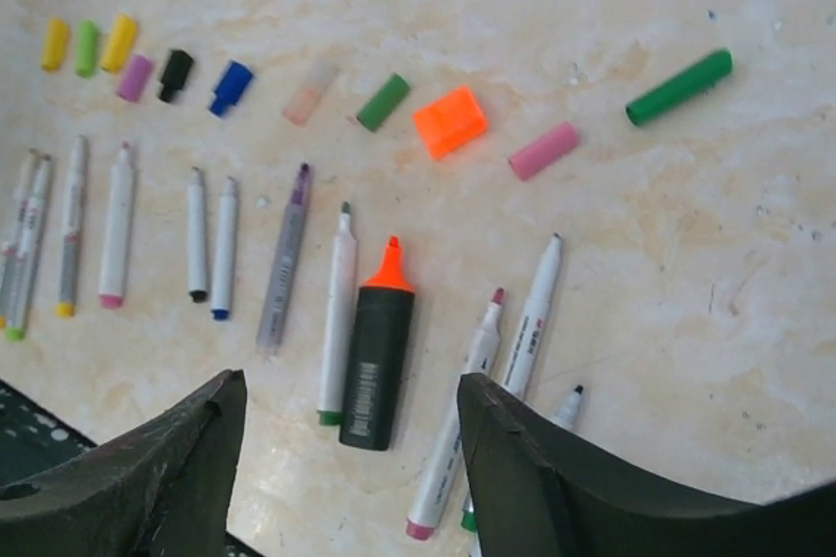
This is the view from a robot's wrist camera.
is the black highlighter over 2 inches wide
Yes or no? no
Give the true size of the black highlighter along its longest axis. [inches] about 3.9 inches
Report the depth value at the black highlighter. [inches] about 10.2 inches
